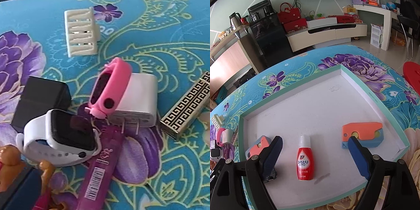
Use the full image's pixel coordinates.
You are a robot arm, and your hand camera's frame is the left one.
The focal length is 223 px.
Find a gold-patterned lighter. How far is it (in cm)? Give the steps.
Location: (190, 105)
Endpoints: (182, 95), (200, 111)
Size in the image = √((200 - 182)² + (111 - 95)²) = 24 px
Real size ≈ 2.2 cm
Depth = focal length × real size / size in the image = 223 × 2.2 / 24 = 20.4 cm
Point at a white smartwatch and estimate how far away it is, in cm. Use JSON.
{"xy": [59, 137], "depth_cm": 14.3}
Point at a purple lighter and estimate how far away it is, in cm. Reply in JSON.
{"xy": [99, 174], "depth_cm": 16.5}
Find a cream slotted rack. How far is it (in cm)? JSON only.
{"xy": [80, 32], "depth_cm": 21.8}
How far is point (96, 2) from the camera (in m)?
0.309
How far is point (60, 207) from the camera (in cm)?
14.8
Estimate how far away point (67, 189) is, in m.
0.165
